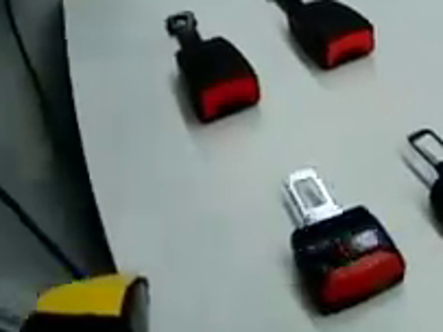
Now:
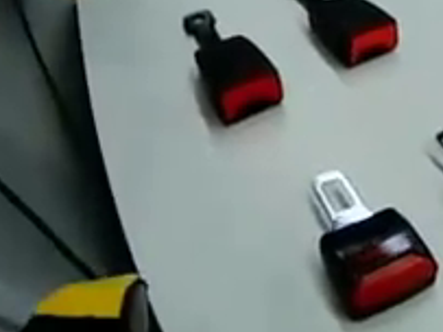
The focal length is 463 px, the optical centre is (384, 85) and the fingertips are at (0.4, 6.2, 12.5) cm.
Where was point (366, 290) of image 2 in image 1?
[336, 285]
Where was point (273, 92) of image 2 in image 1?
[251, 93]
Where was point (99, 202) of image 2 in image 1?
[79, 195]
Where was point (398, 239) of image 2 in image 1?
[367, 236]
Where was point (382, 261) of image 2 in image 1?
[352, 256]
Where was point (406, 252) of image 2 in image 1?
[375, 249]
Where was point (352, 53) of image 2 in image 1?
[329, 56]
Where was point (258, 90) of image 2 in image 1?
[236, 90]
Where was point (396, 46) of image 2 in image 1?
[372, 51]
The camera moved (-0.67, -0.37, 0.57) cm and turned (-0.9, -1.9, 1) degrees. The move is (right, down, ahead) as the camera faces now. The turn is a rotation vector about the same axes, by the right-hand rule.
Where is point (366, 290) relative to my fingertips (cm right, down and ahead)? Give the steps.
In image 1: (336, 285)
Lens distortion: large, but it has little effect on this depth
With the camera's turn undone = (336, 285) rotated by (0.9, 1.9, -1) degrees = (355, 277)
Shift in y = 277 - 290 = -13 px
Pixels from centre = 277 - 85 = 192 px
Depth = (focal length × move down - pixels from centre × move ahead) / shift = (463 × (-0.37) - 192 × 0.57) / (-13) = (-171.31 - 109.44) / (-13) = -280.75 / (-13) = 21.6 cm
Right of the camera ≈ -0.9 cm
Down from the camera ≈ 10.2 cm
Offset = (right, down, depth) - fingertips = (-0.9, 10.2, 21.6) - (0.4, 6.2, 12.5) = (-1.3, 4.0, 9.1) cm
Would closing now pinch that exact spot? no
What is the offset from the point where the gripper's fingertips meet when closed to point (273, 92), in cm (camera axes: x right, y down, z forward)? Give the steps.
In image 1: (251, 93)
Lens distortion: small
With the camera's turn undone = (251, 93) rotated by (0.9, 1.9, -1) degrees = (268, 88)
Shift in x = 268 - 273 = -5 px, too small to triangulate
Estimated depth ≈ 31.9 cm
Right of the camera ≈ -7.8 cm
Down from the camera ≈ 0.5 cm
Offset = (right, down, depth) - fingertips = (-7.8, 0.5, 31.9) - (0.4, 6.2, 12.5) = (-8.2, -5.7, 19.4) cm
Would closing now pinch that exact spot? no
